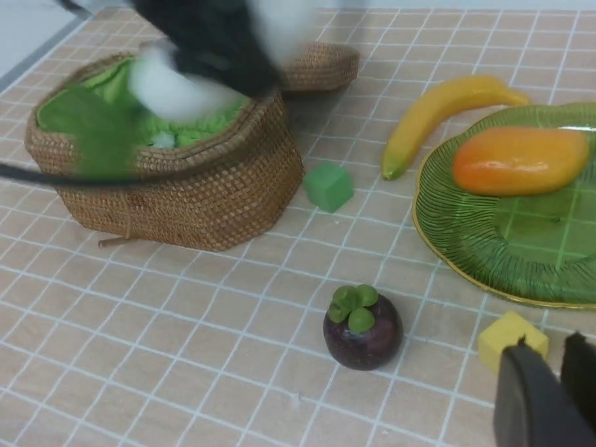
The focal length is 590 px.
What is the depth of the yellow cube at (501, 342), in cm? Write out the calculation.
Actual size ≈ 4.8 cm
Edge pixels: (477, 350), (541, 330)
Size in pixels = √((541 − 477)² + (350 − 330)²) = 67 px
Depth = focal length × actual size / size in pixels = 590 × 4.8 / 67 = 42.3 cm
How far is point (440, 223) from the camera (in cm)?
55.3
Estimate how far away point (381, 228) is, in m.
0.583
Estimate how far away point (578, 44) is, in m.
0.719
